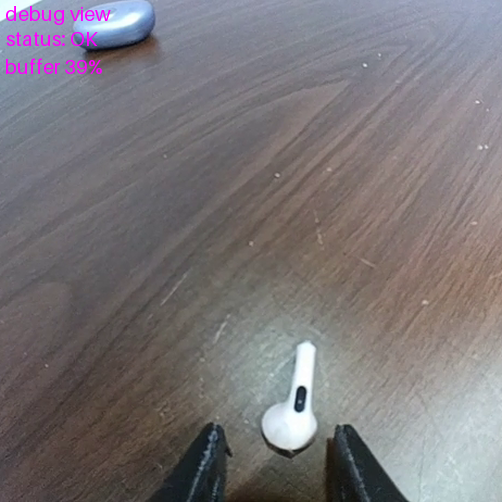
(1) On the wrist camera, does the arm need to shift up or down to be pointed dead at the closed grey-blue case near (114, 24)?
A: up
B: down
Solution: A
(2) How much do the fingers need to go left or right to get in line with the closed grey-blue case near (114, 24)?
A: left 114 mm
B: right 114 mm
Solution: A
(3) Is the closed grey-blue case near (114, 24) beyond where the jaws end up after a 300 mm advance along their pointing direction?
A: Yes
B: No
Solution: B
